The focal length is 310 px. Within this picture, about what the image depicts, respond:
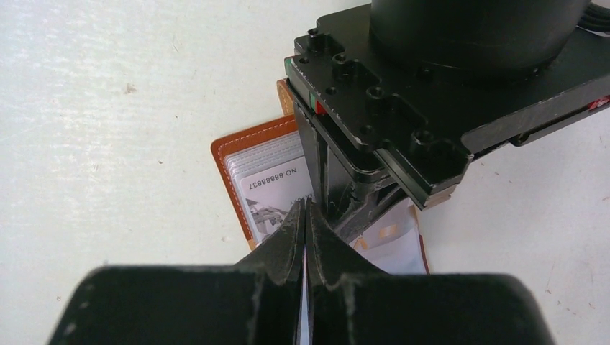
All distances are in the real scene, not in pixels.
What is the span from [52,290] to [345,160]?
16.3 centimetres

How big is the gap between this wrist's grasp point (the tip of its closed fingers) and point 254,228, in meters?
0.035

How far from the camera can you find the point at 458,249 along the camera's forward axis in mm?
218

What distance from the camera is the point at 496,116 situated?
7.5 centimetres

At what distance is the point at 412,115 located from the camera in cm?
8.1

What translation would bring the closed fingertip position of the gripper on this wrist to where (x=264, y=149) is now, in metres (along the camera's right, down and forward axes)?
(-0.021, -0.029, 0.010)

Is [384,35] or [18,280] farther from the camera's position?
[18,280]

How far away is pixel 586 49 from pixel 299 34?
0.114 meters

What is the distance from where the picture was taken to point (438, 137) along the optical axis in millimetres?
72

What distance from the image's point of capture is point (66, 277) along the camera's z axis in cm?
15.3

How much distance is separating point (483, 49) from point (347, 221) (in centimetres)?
7.8

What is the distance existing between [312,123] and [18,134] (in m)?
0.131

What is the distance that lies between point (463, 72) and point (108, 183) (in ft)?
0.513

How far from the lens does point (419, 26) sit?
7.9 centimetres

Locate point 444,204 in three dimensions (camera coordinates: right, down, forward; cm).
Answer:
(9.1, 2.1, 20.6)

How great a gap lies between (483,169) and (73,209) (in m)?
0.240

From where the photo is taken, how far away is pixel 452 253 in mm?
217

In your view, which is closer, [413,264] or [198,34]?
[198,34]

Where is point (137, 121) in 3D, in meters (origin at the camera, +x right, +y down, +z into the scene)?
(-0.081, -0.025, 0.146)

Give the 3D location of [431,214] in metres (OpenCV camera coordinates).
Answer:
(0.082, 0.028, 0.205)

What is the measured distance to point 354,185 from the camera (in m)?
0.096

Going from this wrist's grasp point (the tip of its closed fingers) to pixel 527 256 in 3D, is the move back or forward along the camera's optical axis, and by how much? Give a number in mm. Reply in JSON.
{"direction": "forward", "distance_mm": 89}

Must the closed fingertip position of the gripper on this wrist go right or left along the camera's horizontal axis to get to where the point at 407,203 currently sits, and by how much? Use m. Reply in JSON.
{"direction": "right", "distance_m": 0.063}

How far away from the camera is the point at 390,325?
0.029m

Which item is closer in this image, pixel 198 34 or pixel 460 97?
pixel 460 97

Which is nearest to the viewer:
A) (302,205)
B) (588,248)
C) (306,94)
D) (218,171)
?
(306,94)

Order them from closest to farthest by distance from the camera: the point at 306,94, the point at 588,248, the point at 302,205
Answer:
the point at 306,94
the point at 302,205
the point at 588,248
